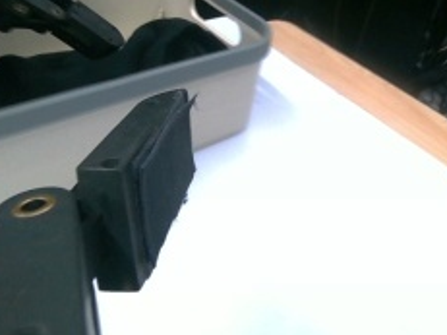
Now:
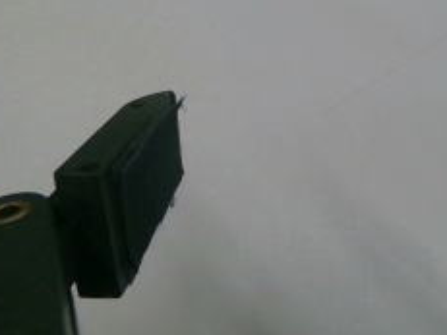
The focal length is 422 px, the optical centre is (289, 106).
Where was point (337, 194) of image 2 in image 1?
out of view
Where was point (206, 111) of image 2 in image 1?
out of view
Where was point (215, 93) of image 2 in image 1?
out of view
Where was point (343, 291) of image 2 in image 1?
out of view
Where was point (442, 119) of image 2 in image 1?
out of view
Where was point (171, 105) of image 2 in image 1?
on the gripper
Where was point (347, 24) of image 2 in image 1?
out of view
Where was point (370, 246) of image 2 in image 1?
out of view
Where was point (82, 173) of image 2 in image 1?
on the gripper
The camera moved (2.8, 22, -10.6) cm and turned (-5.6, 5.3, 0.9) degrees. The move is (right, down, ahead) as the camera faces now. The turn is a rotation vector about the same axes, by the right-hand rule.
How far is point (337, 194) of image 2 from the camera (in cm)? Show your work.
In image 1: out of view, so can't triangulate
Depth by eye ≈ 18.2 cm
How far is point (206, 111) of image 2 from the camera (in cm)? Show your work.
In image 1: out of view, so can't triangulate
Depth by eye ≈ 20.6 cm
